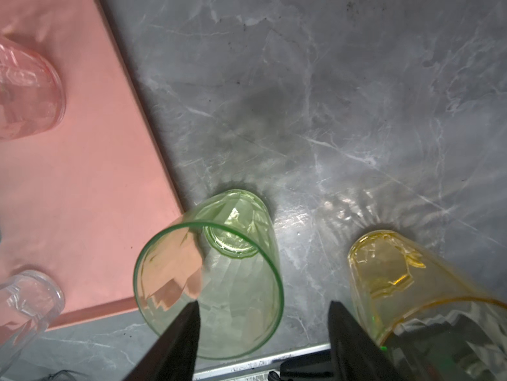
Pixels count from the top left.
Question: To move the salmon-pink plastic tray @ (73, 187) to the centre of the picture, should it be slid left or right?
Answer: Right.

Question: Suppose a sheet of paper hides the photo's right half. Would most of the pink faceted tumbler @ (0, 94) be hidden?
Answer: No.

